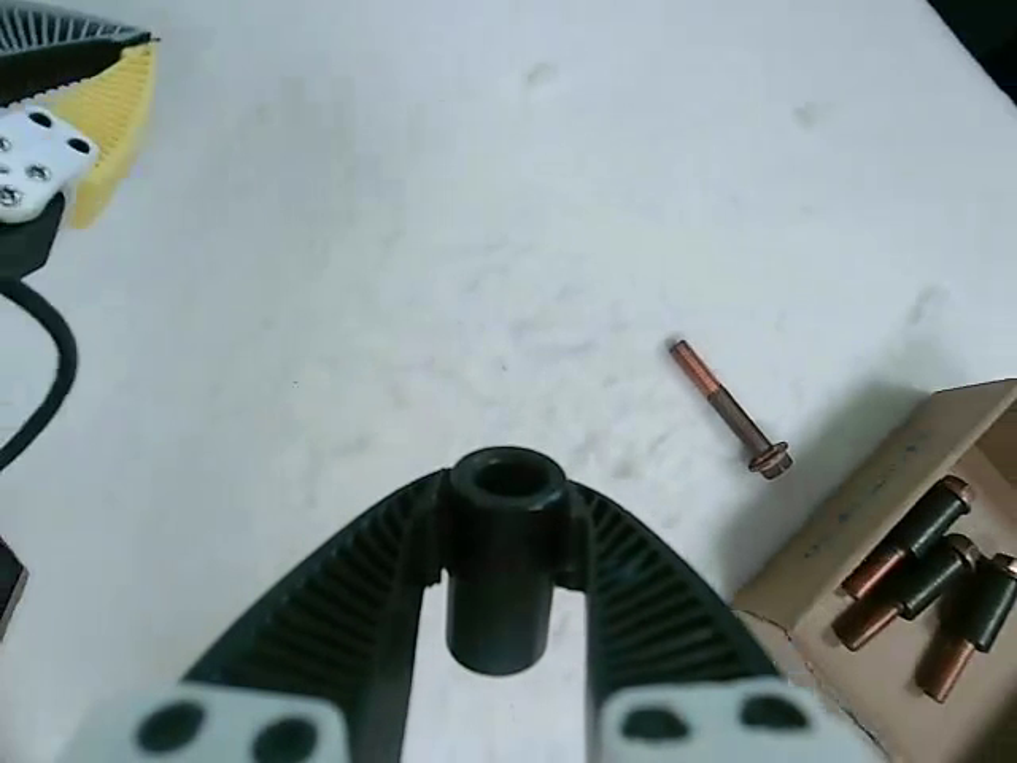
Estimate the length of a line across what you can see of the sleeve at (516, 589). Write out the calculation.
Actual size ≈ 4.2 cm
Endpoints: (516, 449), (516, 673)
Size in the image = 673 - 449 = 224 px
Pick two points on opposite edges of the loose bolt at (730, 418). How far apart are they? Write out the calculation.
Actual size ≈ 6.4 cm
Endpoints: (679, 366), (783, 472)
Size in the image = √((783 - 679)² + (472 - 366)²) = 148 px
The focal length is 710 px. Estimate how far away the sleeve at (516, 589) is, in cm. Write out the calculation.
Distance = focal length · actual size / size in the image = 710 · 4.2 / 224 = 13.3 cm
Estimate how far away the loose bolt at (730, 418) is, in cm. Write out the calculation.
Distance = focal length · actual size / size in the image = 710 · 6.4 / 148 = 30.7 cm
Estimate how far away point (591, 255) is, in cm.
32.4
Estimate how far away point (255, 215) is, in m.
0.303
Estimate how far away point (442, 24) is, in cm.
32.5
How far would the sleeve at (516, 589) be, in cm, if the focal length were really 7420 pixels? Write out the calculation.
Distance = focal length · actual size / size in the image = 7420 · 4.2 / 224 = 139.1 cm
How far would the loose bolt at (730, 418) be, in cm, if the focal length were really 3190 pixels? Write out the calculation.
Distance = focal length · actual size / size in the image = 3190 · 6.4 / 148 = 137.9 cm
